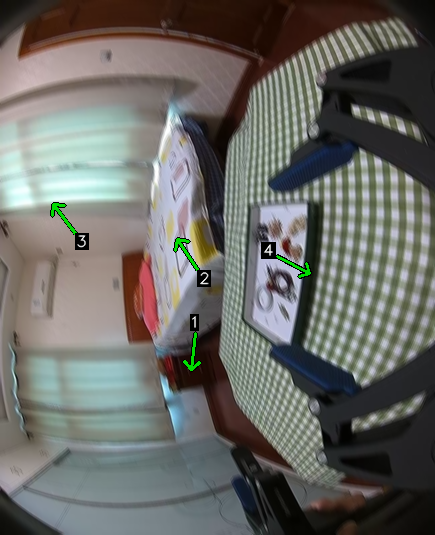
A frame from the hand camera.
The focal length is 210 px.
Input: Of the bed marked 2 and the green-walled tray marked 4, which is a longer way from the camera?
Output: the bed
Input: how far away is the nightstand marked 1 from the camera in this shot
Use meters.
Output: 2.17 m
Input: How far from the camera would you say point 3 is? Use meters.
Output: 1.68 m
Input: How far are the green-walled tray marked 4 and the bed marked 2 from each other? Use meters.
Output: 0.87 m
